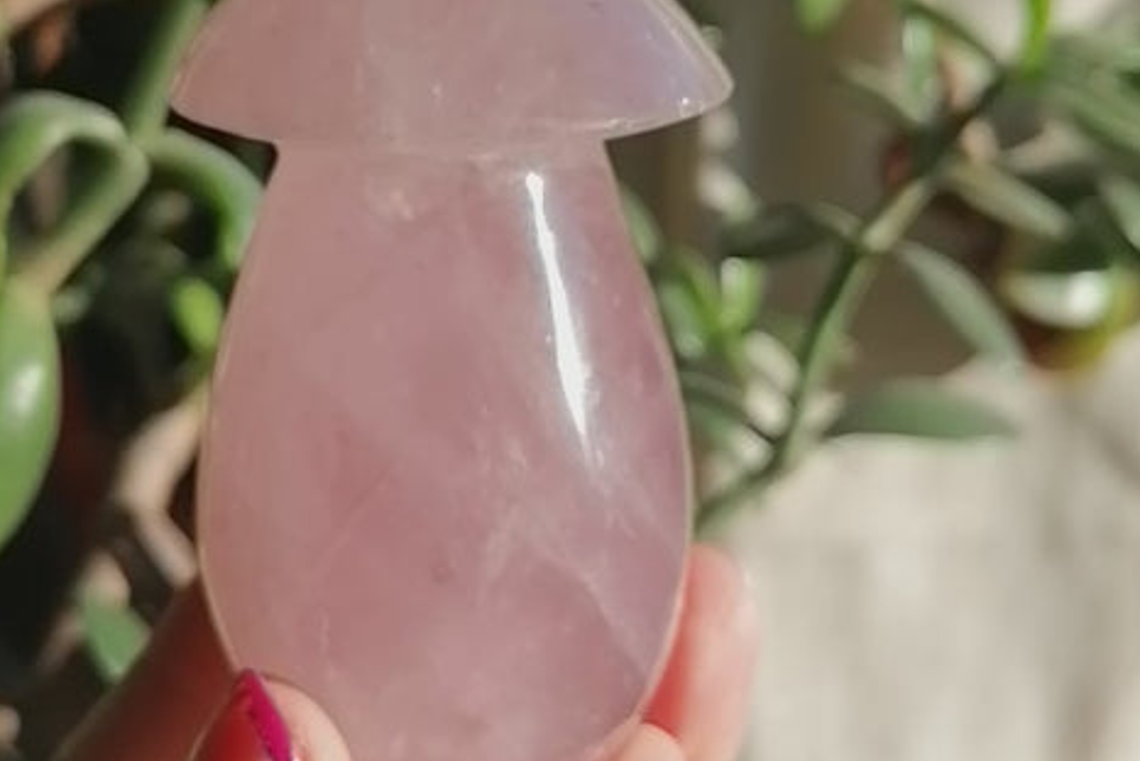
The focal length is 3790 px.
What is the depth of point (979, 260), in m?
0.497
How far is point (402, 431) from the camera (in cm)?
33.9
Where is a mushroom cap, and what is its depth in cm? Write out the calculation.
Position in the image: (448, 33)
Opposite edges: (194, 42), (698, 33)
Apparent size = √((698 − 194)² + (42 − 33)²) = 504 px
Real size ≈ 4.5 cm
Distance from the camera = focal length × real size ÷ apparent size = 3790 × 4.5 ÷ 504 = 33.8 cm
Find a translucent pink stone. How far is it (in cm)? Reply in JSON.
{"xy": [448, 346], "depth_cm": 33.9}
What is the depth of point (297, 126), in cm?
33.2
